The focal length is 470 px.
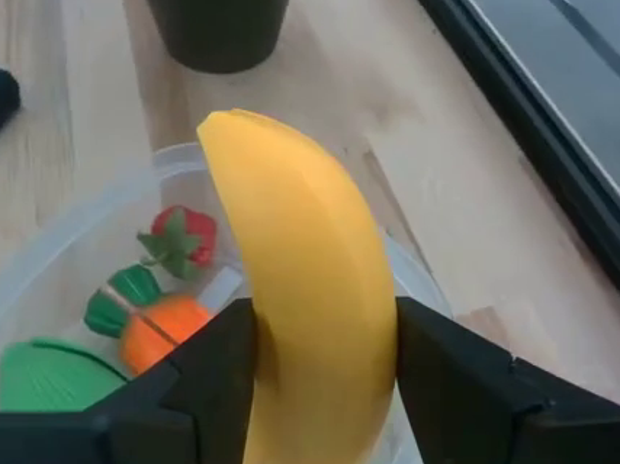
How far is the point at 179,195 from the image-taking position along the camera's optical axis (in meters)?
0.23

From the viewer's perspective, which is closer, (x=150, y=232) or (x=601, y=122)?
(x=150, y=232)

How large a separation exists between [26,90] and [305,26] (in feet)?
0.65

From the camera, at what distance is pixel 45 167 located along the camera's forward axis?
26.2 cm

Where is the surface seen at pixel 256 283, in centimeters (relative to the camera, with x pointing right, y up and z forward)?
(-1.1, -1.0, 9.3)

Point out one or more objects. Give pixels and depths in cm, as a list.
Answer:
- strawberry [180,239]: 20.5 cm
- yellow banana [307,305]: 9.0 cm

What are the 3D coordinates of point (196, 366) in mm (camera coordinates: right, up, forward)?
(-17, -20, 70)

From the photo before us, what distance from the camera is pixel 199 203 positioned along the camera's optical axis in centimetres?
23.2

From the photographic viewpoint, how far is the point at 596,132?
5.111ft

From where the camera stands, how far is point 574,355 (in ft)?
0.79

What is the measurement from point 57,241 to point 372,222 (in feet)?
0.50

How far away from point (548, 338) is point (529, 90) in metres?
0.17

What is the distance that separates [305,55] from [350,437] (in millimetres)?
292

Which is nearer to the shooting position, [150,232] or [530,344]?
[150,232]

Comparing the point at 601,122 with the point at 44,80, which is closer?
the point at 44,80

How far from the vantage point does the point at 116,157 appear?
0.892 feet

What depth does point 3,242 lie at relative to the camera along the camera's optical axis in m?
0.23

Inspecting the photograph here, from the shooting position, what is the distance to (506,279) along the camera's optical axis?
26.0 cm
